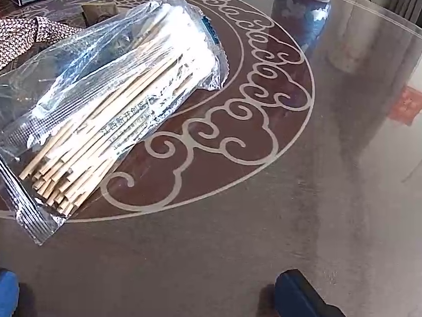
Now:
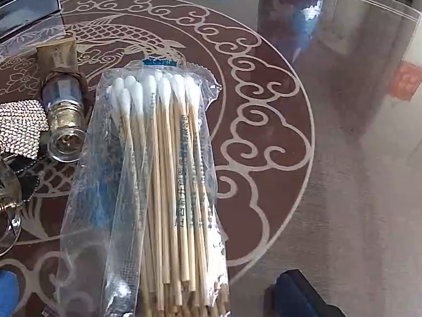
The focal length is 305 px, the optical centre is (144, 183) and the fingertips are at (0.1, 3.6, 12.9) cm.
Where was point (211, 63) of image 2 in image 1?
[232, 34]
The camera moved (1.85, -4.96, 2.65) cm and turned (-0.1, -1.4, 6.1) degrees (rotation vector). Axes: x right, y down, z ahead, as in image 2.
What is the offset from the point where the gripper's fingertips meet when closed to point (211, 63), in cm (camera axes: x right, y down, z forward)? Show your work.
Match in image 1: (232, 34)
Lens distortion: too large to triangulate
Depth ≈ 19.8 cm
Right of the camera ≈ 4.7 cm
Down from the camera ≈ -8.3 cm
From the fingertips = (right, down, depth) − fingertips = (4.7, -8.3, 19.8) − (0.1, 3.6, 12.9) = (4.6, -11.9, 6.9) cm
Between the fingers? no
